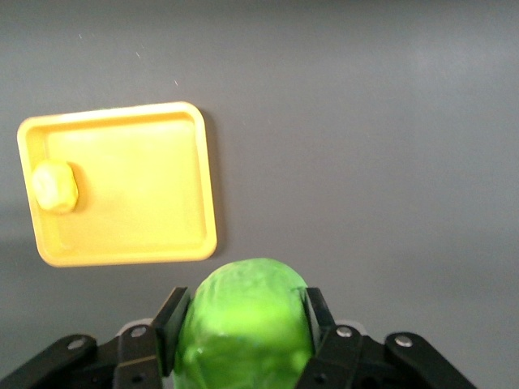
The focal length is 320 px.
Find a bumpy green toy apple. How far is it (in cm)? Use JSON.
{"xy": [246, 339], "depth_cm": 12.2}
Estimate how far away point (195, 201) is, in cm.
55.6
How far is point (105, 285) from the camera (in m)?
0.594
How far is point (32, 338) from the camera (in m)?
0.621
